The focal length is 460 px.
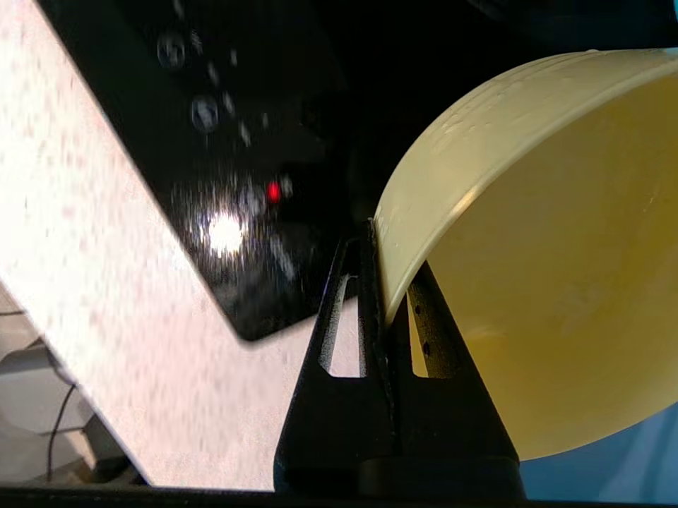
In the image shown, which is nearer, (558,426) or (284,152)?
(558,426)

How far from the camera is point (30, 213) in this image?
0.240 meters

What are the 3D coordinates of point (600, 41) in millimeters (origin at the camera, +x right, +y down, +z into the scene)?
(125, -102, 220)

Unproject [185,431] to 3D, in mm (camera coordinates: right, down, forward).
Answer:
(-95, 110, 279)

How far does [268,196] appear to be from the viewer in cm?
24.3

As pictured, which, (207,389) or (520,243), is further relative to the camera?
(207,389)

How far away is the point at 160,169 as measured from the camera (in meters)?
0.237

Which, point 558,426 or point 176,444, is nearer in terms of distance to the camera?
point 558,426

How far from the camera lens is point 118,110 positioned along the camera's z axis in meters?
0.229

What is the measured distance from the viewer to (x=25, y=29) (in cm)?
21.8

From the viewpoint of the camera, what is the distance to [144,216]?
0.800ft

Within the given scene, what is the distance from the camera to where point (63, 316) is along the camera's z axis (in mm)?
251

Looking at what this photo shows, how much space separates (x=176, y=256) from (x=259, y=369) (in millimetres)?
82

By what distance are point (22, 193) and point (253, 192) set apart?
0.123 m

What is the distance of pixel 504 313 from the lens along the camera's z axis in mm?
177

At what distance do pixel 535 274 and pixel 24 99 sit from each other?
0.830ft

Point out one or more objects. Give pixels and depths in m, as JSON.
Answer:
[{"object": "pale yellow-green bowl", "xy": [581, 248], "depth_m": 0.165}]

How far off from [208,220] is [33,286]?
0.104 meters
